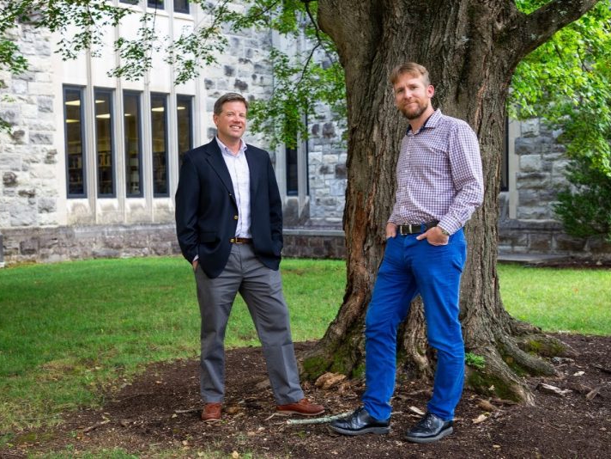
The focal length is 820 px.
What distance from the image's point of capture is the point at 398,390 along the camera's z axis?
5280 mm

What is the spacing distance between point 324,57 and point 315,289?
862 centimetres

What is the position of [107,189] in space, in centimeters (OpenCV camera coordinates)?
(-433, -87, 1797)

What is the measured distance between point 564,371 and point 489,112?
75.6 inches

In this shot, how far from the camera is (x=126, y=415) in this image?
5.38m

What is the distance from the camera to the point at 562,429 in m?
4.62

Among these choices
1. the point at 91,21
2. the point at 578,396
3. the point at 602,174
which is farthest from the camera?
the point at 602,174

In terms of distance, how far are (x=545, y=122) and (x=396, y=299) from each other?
1154 centimetres

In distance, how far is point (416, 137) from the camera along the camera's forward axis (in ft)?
14.8

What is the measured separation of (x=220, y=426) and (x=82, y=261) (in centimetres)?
1274

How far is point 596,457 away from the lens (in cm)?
427

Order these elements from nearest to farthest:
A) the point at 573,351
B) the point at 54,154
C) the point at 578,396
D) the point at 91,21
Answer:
the point at 578,396
the point at 573,351
the point at 91,21
the point at 54,154

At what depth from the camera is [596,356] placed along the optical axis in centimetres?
647

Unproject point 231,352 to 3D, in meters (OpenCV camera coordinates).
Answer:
(-0.68, 1.12, 7.49)

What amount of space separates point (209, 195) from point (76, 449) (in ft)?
5.37

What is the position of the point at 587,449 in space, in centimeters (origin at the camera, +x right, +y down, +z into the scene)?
(148, 115, 435)

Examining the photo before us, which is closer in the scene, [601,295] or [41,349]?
[41,349]

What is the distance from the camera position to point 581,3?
5.70 m

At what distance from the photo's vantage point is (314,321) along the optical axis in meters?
9.20

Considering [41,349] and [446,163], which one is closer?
[446,163]

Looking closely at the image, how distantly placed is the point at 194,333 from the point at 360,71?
13.0ft

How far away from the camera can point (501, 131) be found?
18.9 ft

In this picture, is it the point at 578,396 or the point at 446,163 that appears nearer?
the point at 446,163
